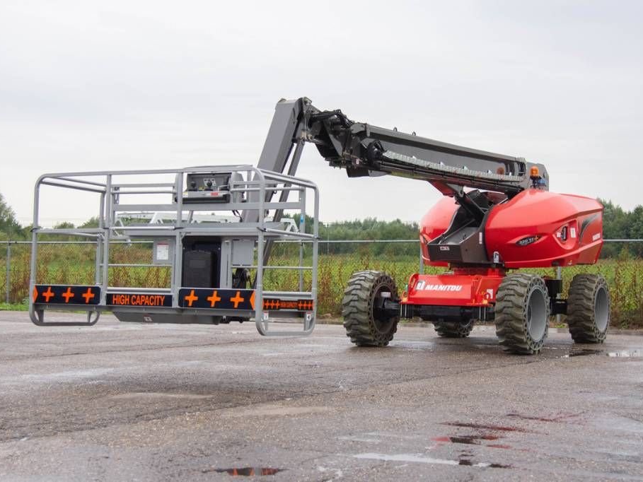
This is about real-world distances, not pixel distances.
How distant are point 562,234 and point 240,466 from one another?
1049 cm

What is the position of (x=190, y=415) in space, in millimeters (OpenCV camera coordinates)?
(-1043, 1395, 8244)

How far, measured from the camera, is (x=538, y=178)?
1718 cm

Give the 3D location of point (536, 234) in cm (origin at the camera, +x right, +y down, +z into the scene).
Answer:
(325, -10, 1565)

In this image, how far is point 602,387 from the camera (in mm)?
10308

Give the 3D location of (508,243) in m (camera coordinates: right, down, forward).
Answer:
(2.86, 0.04, 15.75)

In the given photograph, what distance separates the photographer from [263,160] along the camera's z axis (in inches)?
490

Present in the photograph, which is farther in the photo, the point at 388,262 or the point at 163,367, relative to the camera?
the point at 388,262

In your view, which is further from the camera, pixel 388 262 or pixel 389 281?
pixel 388 262

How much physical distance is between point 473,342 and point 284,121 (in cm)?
601

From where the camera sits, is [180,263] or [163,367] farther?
[163,367]

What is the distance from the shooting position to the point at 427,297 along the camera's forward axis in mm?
15177

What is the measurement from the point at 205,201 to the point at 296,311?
143 centimetres

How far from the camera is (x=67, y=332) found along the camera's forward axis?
58.8 ft

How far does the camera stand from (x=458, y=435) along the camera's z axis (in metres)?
7.39

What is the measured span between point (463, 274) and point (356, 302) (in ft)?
7.20

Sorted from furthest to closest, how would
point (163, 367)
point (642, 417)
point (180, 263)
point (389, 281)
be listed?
point (389, 281) → point (163, 367) → point (180, 263) → point (642, 417)

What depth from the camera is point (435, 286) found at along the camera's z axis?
15.3m

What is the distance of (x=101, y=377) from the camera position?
35.9 ft

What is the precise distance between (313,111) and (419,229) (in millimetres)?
4645

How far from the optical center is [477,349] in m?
15.2

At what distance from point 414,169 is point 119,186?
5495 mm

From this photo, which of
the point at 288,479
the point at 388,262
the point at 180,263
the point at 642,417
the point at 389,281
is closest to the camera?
the point at 288,479
